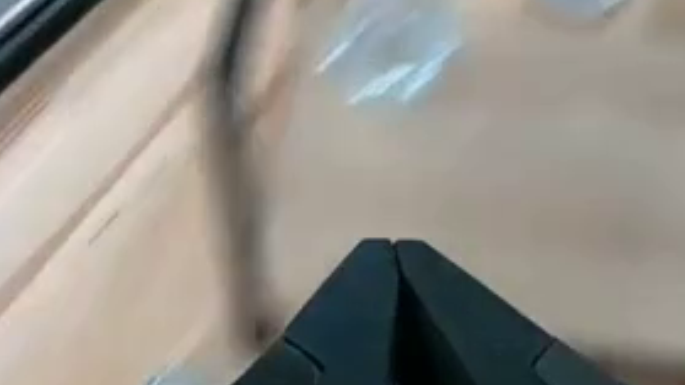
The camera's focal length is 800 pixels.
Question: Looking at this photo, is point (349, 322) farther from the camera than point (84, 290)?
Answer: no

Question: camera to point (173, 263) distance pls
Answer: about 40 centimeters

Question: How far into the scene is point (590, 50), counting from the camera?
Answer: about 44 centimeters

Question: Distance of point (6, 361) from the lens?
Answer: about 36 centimeters

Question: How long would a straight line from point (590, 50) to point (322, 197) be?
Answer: about 18 centimeters

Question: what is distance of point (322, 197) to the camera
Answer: about 37 centimeters

